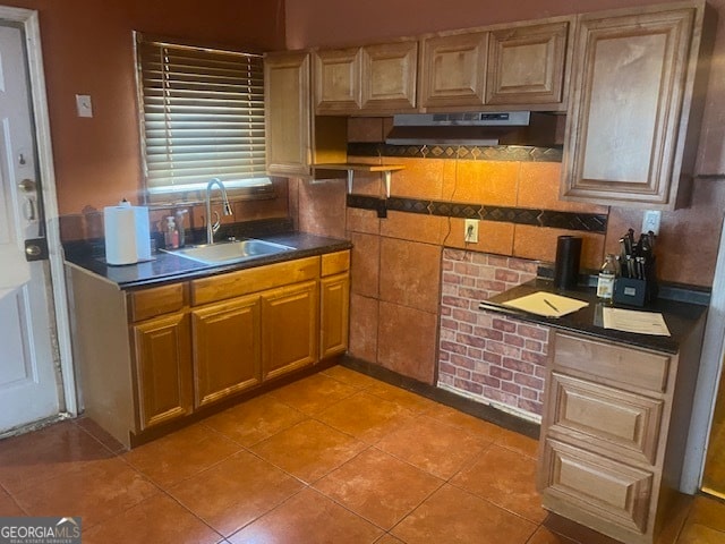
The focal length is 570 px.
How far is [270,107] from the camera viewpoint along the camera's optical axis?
3.50 m

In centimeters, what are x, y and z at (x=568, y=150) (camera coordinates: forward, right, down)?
(238, 86, -51)

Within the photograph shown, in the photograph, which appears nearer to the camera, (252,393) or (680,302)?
(680,302)

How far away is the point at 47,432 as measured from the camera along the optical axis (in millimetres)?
2943

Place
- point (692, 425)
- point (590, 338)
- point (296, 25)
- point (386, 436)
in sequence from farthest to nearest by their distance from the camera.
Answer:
point (296, 25) > point (386, 436) > point (692, 425) > point (590, 338)

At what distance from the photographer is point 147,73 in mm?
3072

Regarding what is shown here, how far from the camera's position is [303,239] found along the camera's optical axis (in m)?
3.69

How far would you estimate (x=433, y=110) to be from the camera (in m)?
2.76

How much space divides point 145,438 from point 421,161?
6.82 feet

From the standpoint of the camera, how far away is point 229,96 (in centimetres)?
347

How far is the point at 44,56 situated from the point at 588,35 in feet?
8.04

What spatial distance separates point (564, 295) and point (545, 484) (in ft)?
2.68

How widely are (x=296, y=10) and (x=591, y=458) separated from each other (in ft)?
10.1

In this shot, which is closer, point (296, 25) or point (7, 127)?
point (7, 127)

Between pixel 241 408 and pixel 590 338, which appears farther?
pixel 241 408

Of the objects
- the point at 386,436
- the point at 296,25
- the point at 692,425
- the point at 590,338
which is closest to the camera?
the point at 590,338

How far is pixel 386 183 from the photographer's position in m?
3.37

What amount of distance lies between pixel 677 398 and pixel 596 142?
1.04 metres

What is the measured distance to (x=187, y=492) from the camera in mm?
2488

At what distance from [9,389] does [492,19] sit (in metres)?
3.05

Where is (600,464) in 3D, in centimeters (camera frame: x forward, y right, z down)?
(221, 93, 75)

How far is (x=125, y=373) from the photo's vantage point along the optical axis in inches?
106

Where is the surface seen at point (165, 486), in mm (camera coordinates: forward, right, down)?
(2527, -875, 956)
